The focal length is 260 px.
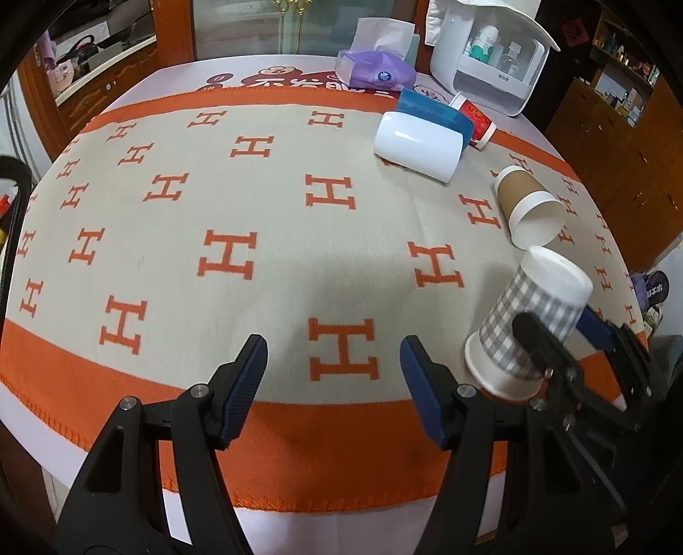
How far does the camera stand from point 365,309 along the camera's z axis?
0.20 m

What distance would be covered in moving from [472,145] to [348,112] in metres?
0.22

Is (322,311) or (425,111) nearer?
(322,311)

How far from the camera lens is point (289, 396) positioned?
0.527 ft

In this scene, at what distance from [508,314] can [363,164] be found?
9.07 inches

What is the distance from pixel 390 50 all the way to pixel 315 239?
1.560 feet

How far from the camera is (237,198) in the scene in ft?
0.80

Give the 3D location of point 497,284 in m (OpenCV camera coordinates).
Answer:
(0.167, 0.015, 0.234)

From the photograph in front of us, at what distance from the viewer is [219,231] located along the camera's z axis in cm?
22.1

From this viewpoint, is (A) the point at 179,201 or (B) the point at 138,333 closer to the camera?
(B) the point at 138,333

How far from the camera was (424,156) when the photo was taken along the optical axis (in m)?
0.27

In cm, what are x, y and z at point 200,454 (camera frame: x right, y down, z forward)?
(-3.2, 4.4, 4.4)

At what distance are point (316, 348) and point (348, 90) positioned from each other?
1.544ft

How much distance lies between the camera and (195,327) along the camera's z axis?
6.88 inches

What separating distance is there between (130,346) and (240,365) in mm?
150

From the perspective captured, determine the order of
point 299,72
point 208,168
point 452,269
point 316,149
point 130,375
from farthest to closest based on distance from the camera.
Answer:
point 299,72 → point 316,149 → point 208,168 → point 452,269 → point 130,375

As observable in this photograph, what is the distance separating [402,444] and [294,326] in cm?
11.8

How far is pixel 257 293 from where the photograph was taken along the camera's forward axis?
19.6 centimetres

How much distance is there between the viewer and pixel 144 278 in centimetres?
18.7

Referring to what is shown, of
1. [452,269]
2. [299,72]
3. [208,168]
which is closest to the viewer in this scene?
[452,269]

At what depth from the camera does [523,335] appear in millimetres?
119

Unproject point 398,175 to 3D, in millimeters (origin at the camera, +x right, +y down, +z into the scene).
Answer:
(74, -112, 291)

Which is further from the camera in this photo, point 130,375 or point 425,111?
point 425,111
